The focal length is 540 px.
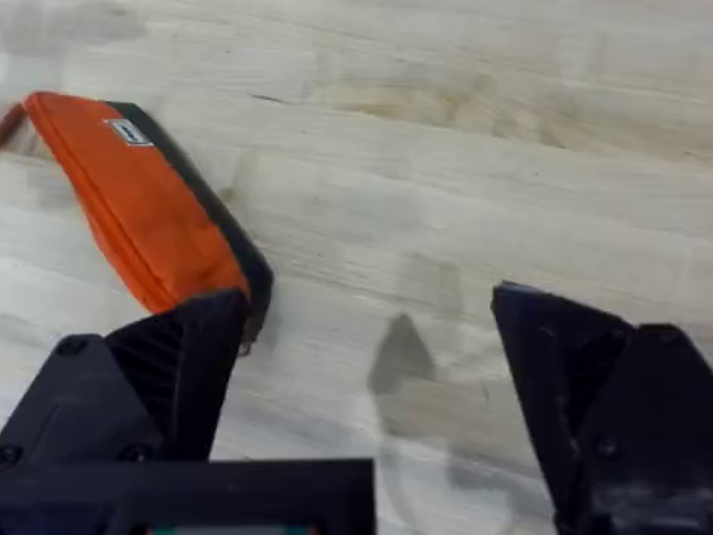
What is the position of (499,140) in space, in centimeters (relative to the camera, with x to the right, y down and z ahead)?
(10.5, -9.3, 39.3)

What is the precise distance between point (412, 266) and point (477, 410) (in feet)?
0.361

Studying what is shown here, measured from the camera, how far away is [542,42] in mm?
396

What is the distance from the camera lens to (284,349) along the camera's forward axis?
411 millimetres

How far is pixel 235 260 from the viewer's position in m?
0.405

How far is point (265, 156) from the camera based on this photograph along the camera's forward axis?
1.429 feet

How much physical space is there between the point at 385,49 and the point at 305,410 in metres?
0.284

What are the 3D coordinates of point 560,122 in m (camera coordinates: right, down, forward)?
(0.146, -0.104, 0.385)

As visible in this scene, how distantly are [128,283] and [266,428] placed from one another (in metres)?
0.146

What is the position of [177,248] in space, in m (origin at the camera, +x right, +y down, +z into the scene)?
(-0.118, -0.012, 0.361)

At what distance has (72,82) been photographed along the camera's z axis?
1.610 feet

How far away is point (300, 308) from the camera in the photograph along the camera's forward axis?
0.412 m

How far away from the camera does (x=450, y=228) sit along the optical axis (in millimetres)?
393

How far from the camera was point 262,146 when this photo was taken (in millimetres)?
437

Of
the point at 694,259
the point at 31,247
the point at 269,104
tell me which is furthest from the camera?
the point at 31,247

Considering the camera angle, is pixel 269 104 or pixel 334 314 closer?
pixel 334 314

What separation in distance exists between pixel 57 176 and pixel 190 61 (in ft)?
0.510

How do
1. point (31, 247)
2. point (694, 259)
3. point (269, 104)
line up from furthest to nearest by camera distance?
point (31, 247) → point (269, 104) → point (694, 259)

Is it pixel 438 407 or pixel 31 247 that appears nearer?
pixel 438 407

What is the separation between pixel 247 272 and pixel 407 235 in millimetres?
126

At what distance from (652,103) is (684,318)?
14.9 centimetres

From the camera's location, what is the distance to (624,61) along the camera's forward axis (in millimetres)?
380

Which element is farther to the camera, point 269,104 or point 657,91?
point 269,104
